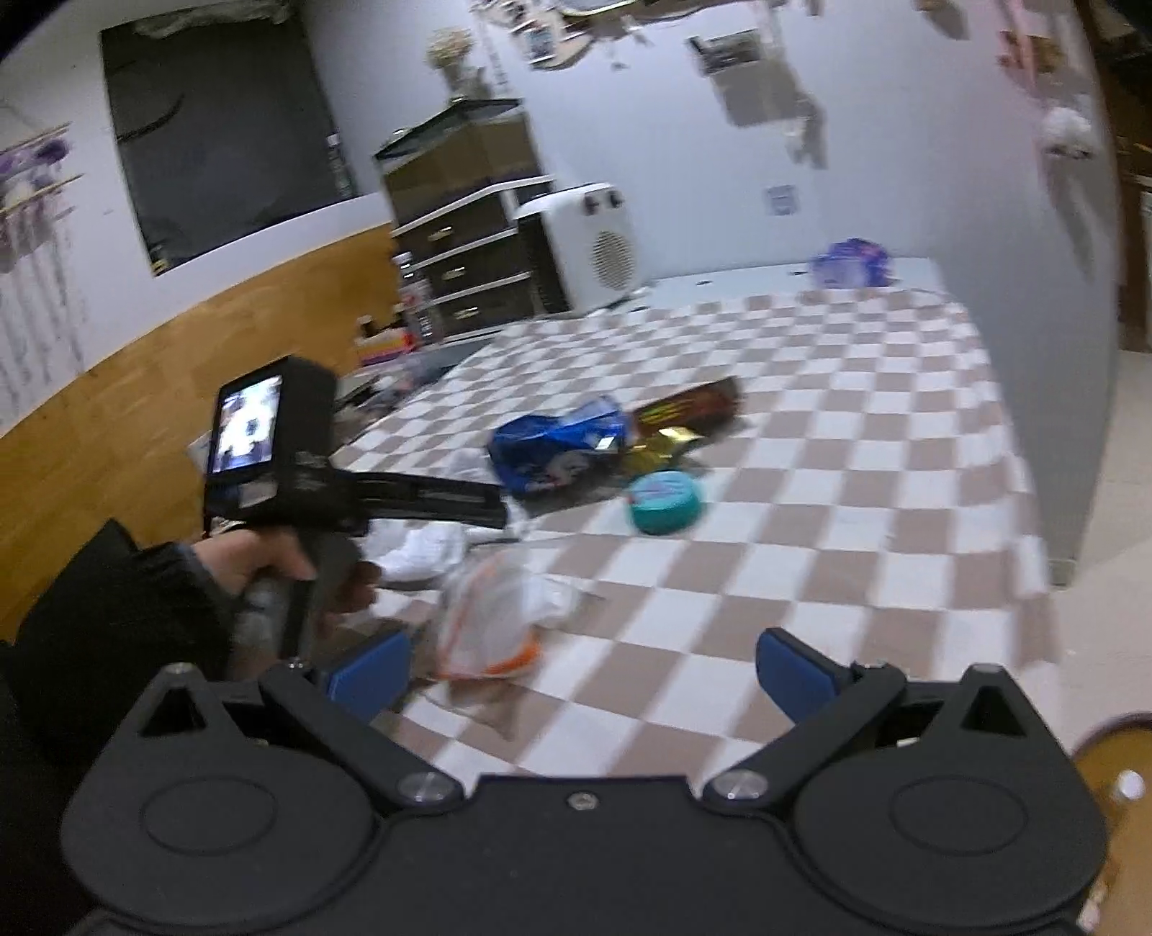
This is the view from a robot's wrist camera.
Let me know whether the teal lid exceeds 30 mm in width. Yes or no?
yes
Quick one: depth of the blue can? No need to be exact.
373 mm
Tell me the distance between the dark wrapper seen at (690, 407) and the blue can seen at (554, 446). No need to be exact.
106 mm
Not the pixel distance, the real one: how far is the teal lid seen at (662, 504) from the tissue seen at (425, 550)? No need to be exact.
163 mm
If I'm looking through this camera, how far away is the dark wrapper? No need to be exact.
391 mm
